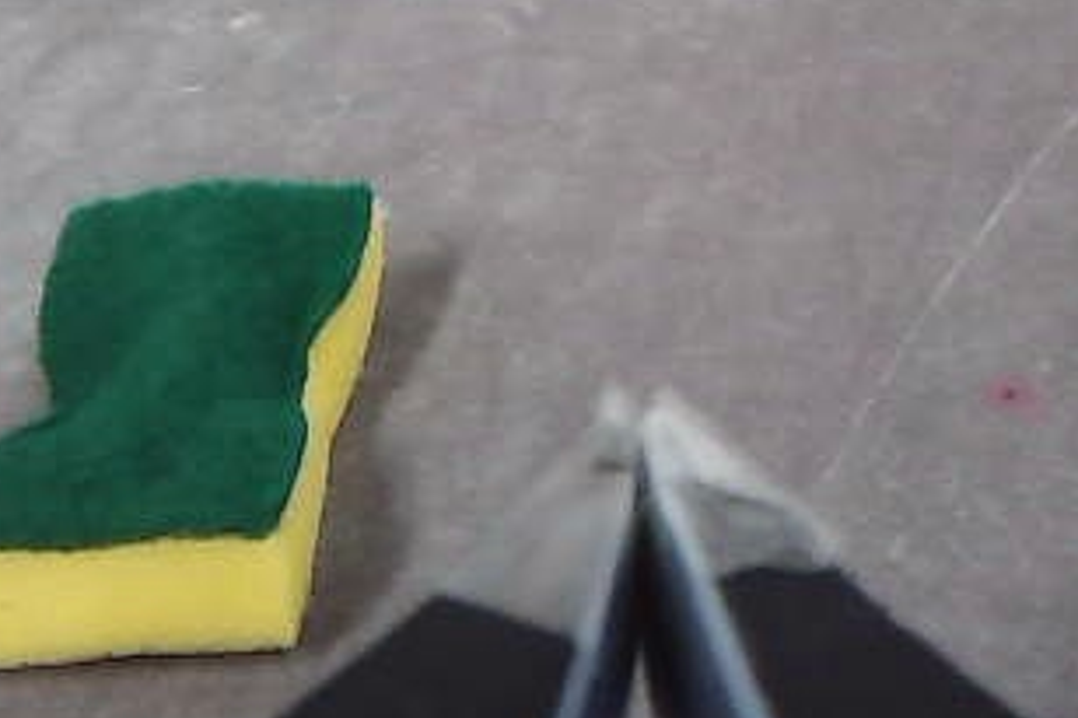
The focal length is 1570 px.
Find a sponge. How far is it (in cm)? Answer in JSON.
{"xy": [145, 523], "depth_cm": 26.1}
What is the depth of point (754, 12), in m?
0.44
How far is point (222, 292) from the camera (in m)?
0.31
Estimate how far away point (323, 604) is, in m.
0.28
